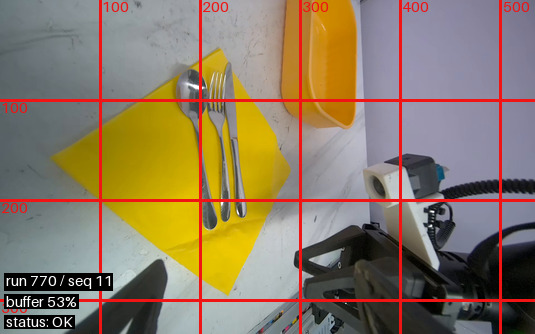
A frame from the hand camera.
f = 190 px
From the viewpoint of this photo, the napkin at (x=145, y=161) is 0.176 metres away.
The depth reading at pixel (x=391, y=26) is 0.584 metres.
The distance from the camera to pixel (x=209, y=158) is 0.220 metres.
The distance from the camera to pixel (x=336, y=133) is 0.450 metres.
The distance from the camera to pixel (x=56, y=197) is 0.139 metres.
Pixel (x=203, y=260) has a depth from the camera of 0.207 metres.
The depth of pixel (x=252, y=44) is 0.275 metres.
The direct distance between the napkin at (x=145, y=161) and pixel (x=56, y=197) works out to 0.061 metres.
